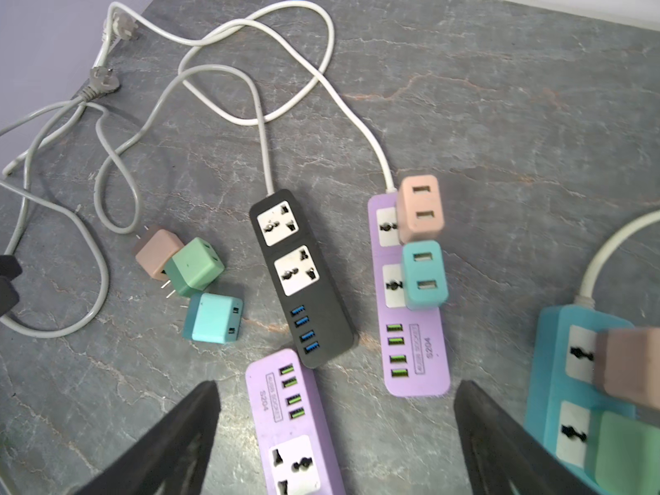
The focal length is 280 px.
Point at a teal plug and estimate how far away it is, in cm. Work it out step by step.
Position in the image: (214, 312)
Endpoints: (186, 314), (239, 323)
Size in the image = √((239 − 186)² + (323 − 314)²) = 54 px
Real size ≈ 5.0 cm
Depth = focal length × real size / size in the image = 280 × 5.0 / 54 = 25.9 cm
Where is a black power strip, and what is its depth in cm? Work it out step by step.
Position in the image: (319, 320)
Endpoints: (272, 194), (332, 358)
Size in the image = √((332 − 272)² + (358 − 194)²) = 175 px
Real size ≈ 15.7 cm
Depth = focal length × real size / size in the image = 280 × 15.7 / 175 = 25.1 cm
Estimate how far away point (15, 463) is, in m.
0.286
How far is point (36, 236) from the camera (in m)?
0.375
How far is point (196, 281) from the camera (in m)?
0.281
